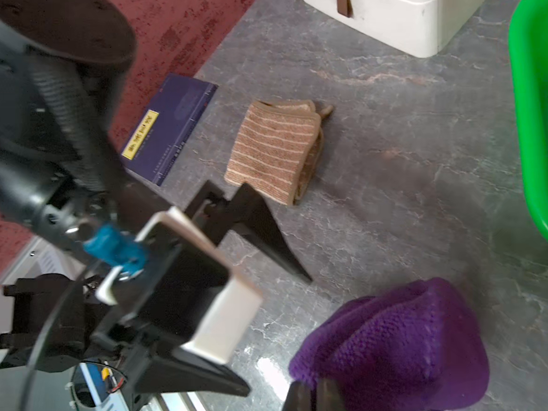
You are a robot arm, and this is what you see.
**Question:** The spot at pixel [208, 143] is how far from the camera? (in mm) Roughly is fine.
**Answer:** approximately 535 mm

**Question:** How far away does the spot at pixel [248, 77] sit from the point where this was shot? (in mm) Roughly is fine.
**Answer:** approximately 546 mm

**Question:** If I'm looking through this camera, how far away is the spot at pixel [0, 223]? (in mm) Roughly is fine.
**Answer:** approximately 622 mm

**Question:** Between the spot at pixel [320, 86] and the spot at pixel [500, 69], how far is it? (in mm) Roughly is fine.
**Answer:** approximately 229 mm

**Question:** Along the camera's depth axis, how much farther is the spot at pixel [320, 86] than the spot at pixel [309, 233]? (in mm) Roughly is fine.
**Answer:** approximately 74 mm

**Question:** I want to know how far the spot at pixel [211, 259] is from the spot at pixel [0, 223]. (in mm) Roughly is fine.
**Answer:** approximately 666 mm

**Question:** closest to cam between the spot at pixel [211, 259] and the spot at pixel [500, 69]?
**Answer:** the spot at pixel [211, 259]

